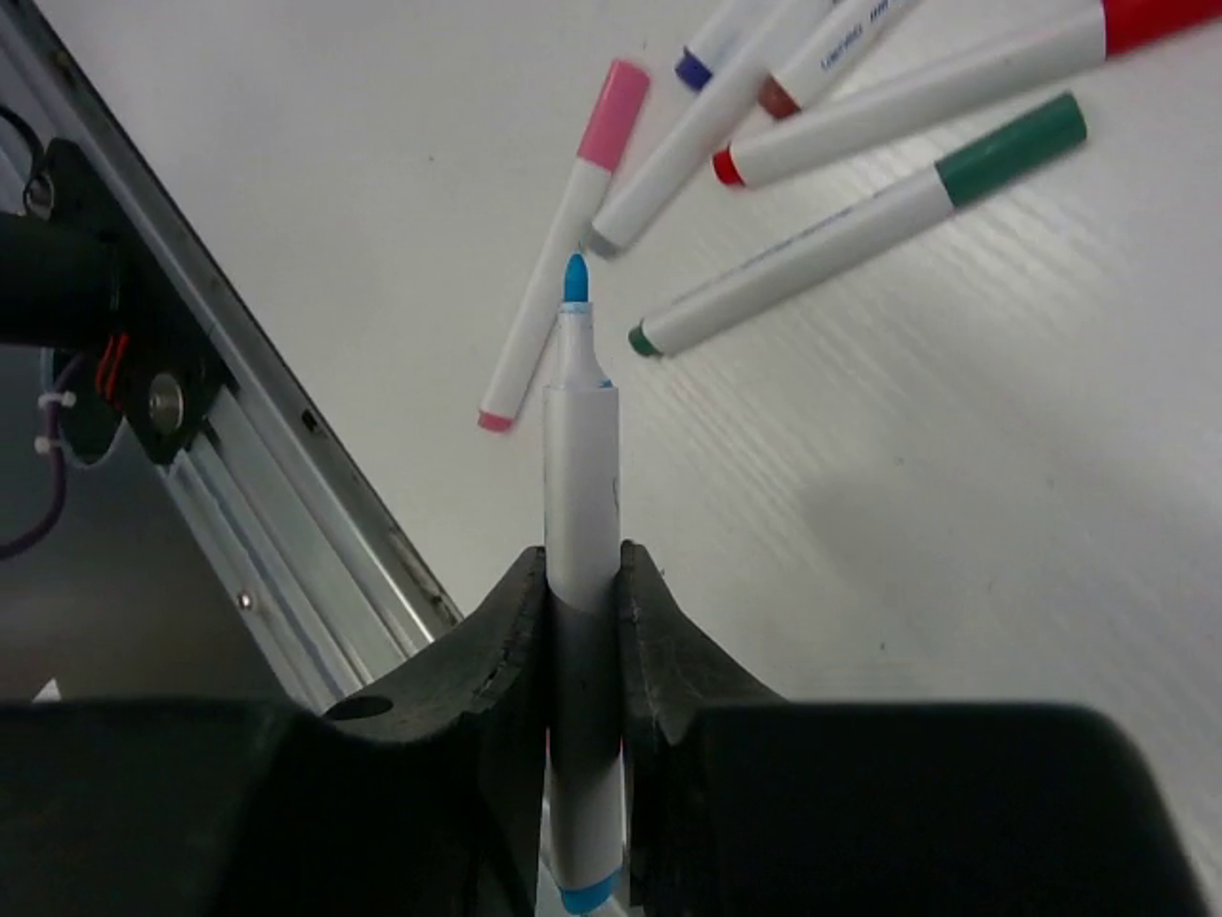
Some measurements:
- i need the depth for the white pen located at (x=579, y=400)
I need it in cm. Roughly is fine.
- 12 cm
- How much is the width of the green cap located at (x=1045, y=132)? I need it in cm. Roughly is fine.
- 1 cm
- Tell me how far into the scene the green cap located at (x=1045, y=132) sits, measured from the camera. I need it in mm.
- 164 mm
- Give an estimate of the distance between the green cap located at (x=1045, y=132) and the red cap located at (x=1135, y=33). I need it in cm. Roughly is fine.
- 2 cm
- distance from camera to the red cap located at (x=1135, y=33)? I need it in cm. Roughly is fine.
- 16 cm
